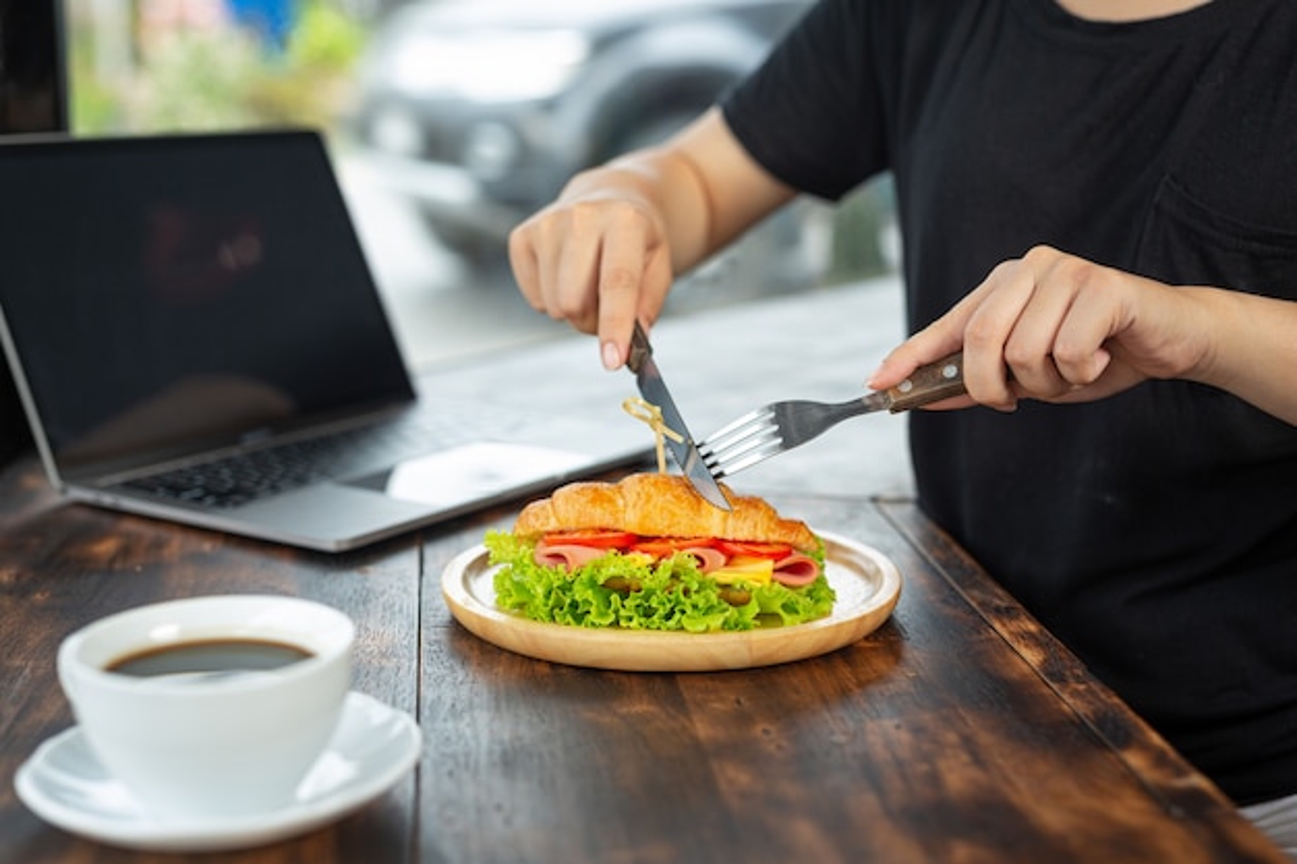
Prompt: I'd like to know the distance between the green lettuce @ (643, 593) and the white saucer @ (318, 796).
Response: 0.8 feet

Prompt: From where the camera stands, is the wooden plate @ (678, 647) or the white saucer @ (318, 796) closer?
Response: the white saucer

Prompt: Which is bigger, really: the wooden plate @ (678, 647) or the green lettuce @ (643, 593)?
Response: the wooden plate

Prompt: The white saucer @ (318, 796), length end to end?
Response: 0.5 feet

